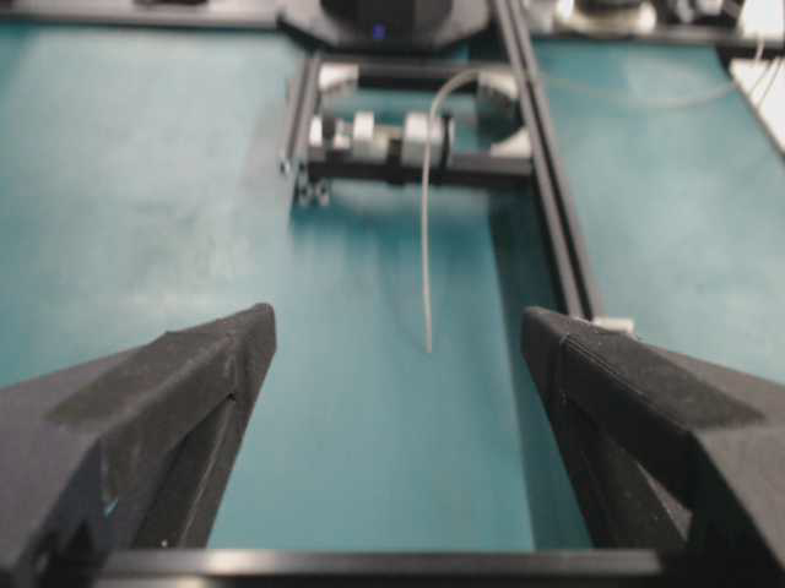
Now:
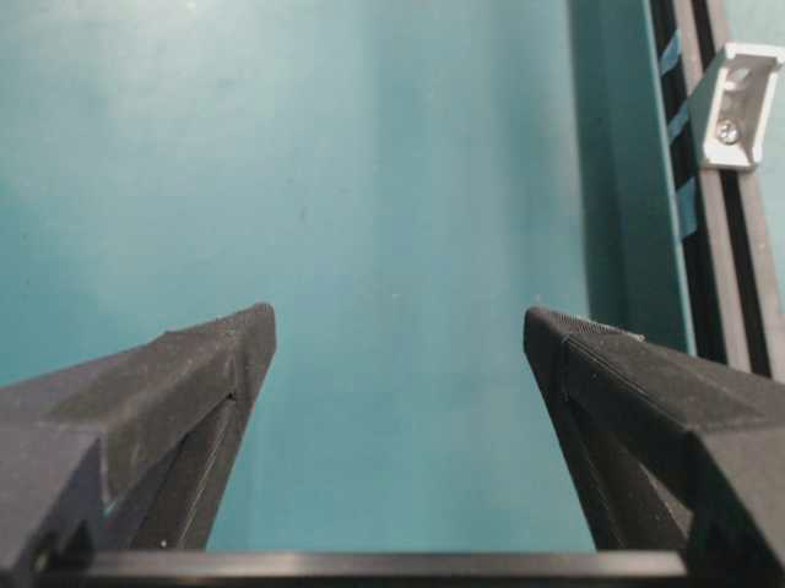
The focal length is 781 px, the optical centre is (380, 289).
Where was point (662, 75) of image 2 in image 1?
hidden
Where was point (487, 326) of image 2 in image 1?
[454, 522]
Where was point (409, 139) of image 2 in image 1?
[393, 395]
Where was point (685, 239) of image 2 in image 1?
hidden
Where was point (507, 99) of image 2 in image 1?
[461, 368]
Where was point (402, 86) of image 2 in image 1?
[388, 360]
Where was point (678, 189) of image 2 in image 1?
hidden
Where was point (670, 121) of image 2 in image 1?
hidden
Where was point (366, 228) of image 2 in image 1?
[364, 455]
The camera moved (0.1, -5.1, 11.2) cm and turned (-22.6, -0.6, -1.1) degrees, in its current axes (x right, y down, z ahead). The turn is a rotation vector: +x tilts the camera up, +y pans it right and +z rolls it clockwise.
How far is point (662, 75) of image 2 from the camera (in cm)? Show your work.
Match in image 1: hidden, so can't triangulate
Depth ≈ 28.6 cm
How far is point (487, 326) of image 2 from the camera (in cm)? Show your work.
Match in image 1: (454, 522)
Lens distortion: small
Corrected for the turn = (454, 522) rotated by (22.6, 0.6, 1.1) degrees = (458, 209)
Shift in y = 209 − 326 = -117 px
Pixels from centre = 209 − 289 = -80 px
Depth = (focal length × move down − pixels from centre × move ahead) ÷ shift = (781 × (-5.1) − (-80) × 11.2) ÷ (-117) = (-3983.1 − (-896)) ÷ (-117) = -3087.1 ÷ (-117) = 26.4 cm
